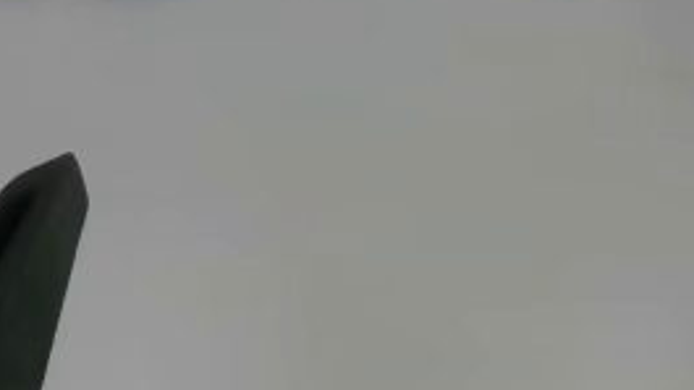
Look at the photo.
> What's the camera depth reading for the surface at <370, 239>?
about 0.318 m
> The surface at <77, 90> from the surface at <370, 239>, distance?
about 0.167 m
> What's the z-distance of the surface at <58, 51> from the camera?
about 0.420 m
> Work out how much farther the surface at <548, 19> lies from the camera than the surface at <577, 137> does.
about 0.077 m
